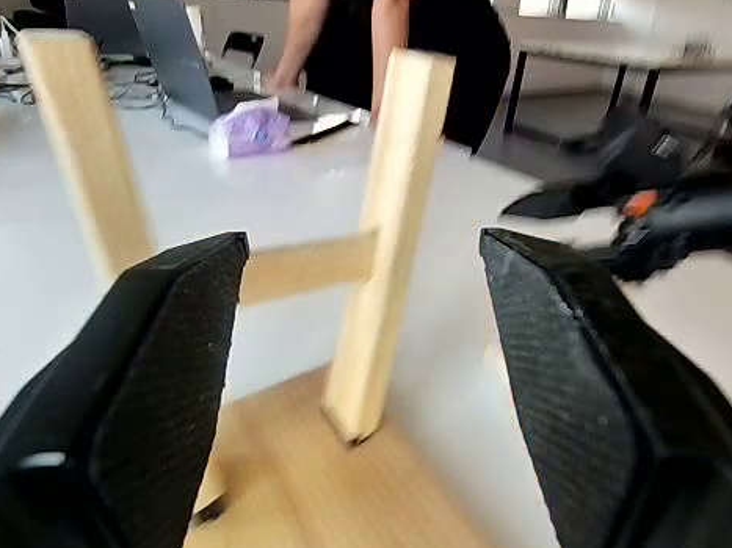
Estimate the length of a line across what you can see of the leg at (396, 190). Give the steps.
Real size ≈ 22.1 cm
Opposite edges: (347, 441), (424, 54)
Apparent size = √((424 - 347)² + (441 - 54)²) = 395 px
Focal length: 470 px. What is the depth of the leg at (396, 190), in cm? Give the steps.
Depth = focal length × real size / apparent size = 470 × 22.1 / 395 = 26.3 cm
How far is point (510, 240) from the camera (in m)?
0.088
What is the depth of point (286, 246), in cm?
24.0
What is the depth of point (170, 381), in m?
0.066
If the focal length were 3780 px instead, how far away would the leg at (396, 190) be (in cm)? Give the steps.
Depth = focal length × real size / apparent size = 3780 × 22.1 / 395 = 211.5 cm
